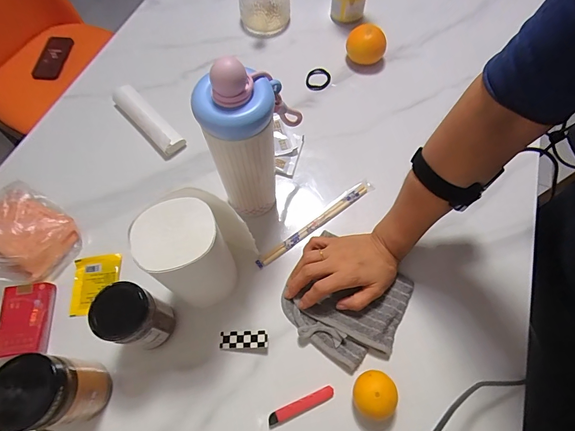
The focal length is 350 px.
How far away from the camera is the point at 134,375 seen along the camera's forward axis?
0.423m

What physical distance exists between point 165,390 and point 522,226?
522 mm

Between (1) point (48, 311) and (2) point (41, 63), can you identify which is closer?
(1) point (48, 311)

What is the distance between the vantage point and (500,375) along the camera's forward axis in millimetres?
415

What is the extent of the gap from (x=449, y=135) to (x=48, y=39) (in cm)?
128.3

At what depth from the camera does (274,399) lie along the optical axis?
1.326 ft

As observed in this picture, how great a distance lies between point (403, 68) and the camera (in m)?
0.640

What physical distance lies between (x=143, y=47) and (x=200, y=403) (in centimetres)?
65.6

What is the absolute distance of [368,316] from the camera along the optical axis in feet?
1.435

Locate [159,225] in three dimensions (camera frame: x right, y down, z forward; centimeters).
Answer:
(-12.3, 1.0, 33.3)

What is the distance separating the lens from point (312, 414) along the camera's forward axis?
39.8cm

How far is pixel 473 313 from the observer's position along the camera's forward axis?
453 mm

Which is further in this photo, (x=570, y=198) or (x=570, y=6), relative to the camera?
(x=570, y=198)

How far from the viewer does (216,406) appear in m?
0.402

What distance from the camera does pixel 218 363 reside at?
422mm

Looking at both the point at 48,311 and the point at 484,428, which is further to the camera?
the point at 48,311

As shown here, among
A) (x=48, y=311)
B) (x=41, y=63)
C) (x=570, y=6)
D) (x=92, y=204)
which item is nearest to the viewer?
(x=570, y=6)

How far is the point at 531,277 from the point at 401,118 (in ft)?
1.015

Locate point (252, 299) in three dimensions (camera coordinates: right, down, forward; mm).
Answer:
(-47, 112, 464)

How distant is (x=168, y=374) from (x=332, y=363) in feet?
0.650

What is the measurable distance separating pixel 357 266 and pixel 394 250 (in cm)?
5.3

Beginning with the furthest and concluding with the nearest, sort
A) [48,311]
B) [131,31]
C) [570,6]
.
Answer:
[131,31], [48,311], [570,6]

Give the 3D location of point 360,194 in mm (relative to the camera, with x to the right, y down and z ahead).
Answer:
(109, -32, 518)
